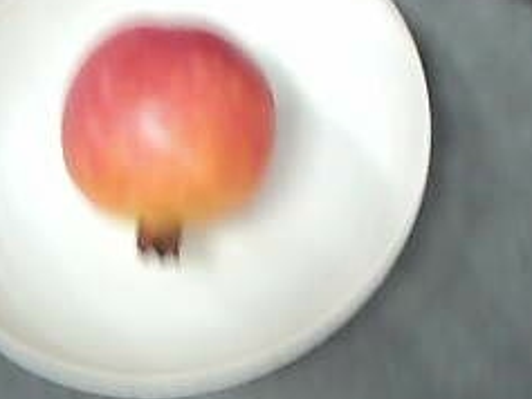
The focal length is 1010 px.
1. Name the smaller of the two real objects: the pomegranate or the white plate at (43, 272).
the pomegranate
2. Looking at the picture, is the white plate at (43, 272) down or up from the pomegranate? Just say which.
down
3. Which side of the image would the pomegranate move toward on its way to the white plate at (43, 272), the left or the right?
left
